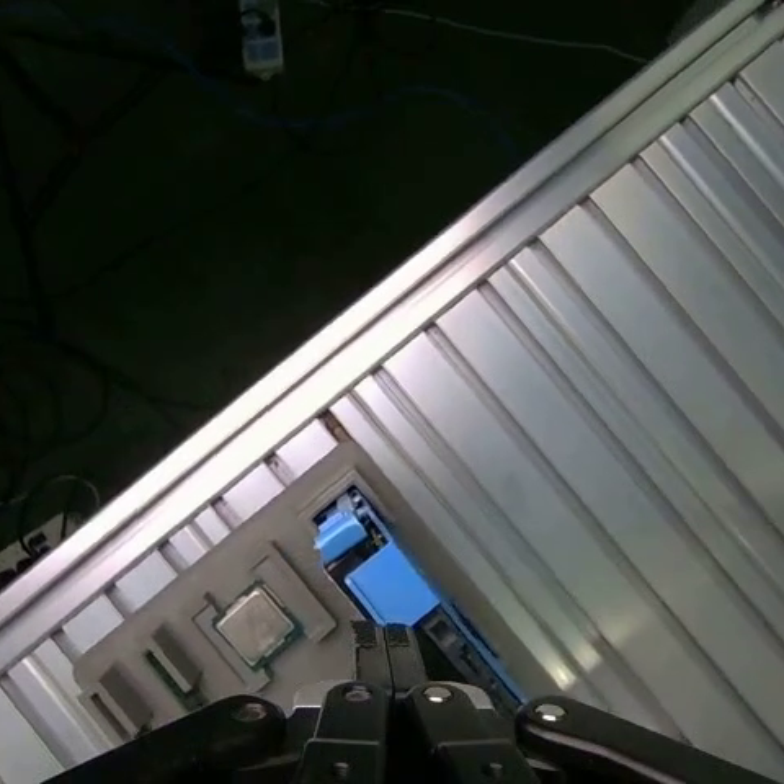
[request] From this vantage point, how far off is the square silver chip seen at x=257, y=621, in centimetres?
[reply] about 34.9 centimetres
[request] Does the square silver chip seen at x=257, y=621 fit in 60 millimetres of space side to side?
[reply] yep
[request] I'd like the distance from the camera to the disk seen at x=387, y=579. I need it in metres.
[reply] about 0.214 metres
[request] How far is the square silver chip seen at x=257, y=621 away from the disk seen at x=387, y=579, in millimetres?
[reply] about 161 millimetres
